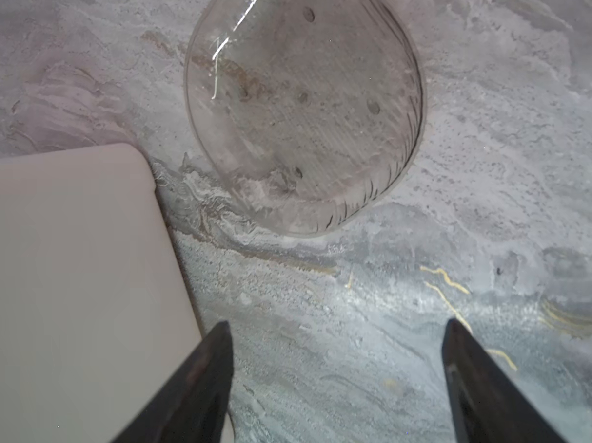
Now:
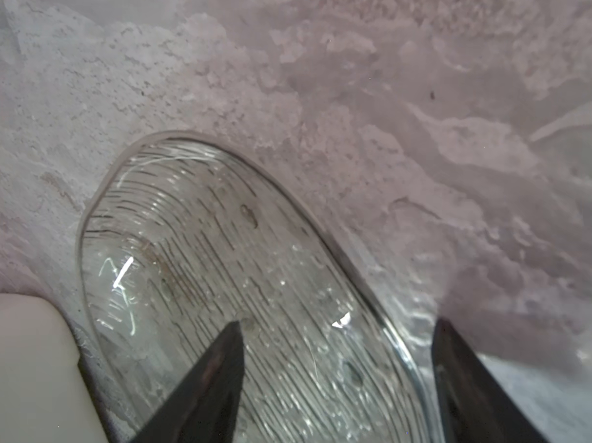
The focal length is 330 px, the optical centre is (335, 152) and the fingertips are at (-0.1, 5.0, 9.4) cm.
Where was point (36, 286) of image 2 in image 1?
[121, 137]
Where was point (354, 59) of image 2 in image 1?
out of view
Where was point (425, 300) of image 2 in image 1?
[417, 38]
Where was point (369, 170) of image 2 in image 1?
out of view
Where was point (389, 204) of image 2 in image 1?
out of view
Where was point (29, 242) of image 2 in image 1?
[121, 98]
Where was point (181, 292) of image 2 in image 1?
[253, 92]
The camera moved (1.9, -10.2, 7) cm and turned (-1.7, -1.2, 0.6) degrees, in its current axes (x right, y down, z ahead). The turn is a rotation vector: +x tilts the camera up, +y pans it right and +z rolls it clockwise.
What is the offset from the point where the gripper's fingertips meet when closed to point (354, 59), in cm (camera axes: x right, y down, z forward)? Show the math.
Match in image 1: out of view, so can't triangulate
Depth by eye ≈ 9.1 cm
Right of the camera ≈ 0.5 cm
Down from the camera ≈ -2.4 cm
Offset = (right, down, depth) - fingertips = (0.5, -2.4, 9.1) - (-0.1, 5.0, 9.4) = (0.6, -7.4, -0.3) cm
Between the fingers? no
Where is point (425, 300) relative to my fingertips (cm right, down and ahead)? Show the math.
Match in image 1: (417, 38)
Lens distortion: small, but non-square pixels can throw off triangulation
Depth by eye ≈ 9.7 cm
Right of the camera ≈ 2.7 cm
Down from the camera ≈ 4.1 cm
Offset = (right, down, depth) - fingertips = (2.7, 4.1, 9.7) - (-0.1, 5.0, 9.4) = (2.8, -0.9, 0.3) cm
Between the fingers? maybe
